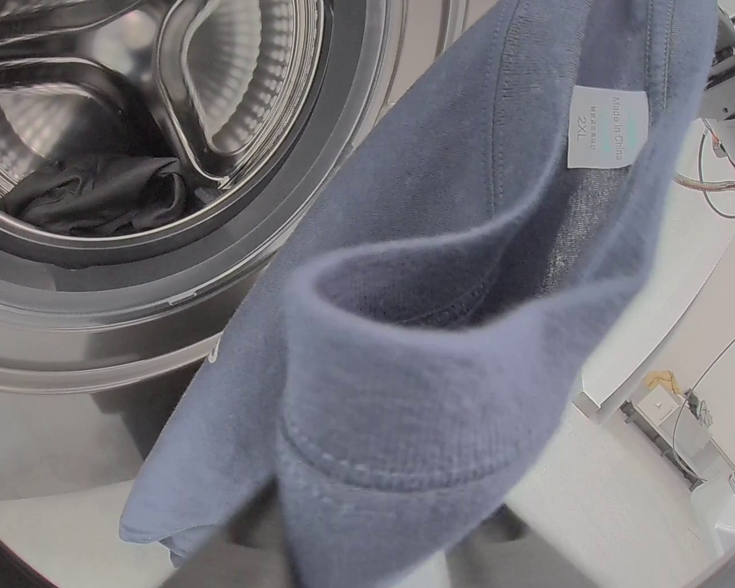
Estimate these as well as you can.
Work out how far the spot at pixel (196, 41) is from the camera's viewpoint. Use a full sentence. Answer: The distance from the camera to the spot at pixel (196, 41) is 26.2 centimetres.
Estimate the camera's range to the spot at pixel (153, 421). Use a full sentence. Answer: From the lens, the spot at pixel (153, 421) is about 24.1 centimetres away.
how far the spot at pixel (217, 116) from the spot at pixel (590, 389)
Use a full sentence. Answer: In the real scene, the spot at pixel (217, 116) and the spot at pixel (590, 389) are separated by 194.0 centimetres, point to point.
Tell me how far into the scene the spot at pixel (151, 250) sits, measured from the camera. Use a full sentence. Answer: The distance from the camera to the spot at pixel (151, 250) is 19.7 centimetres.
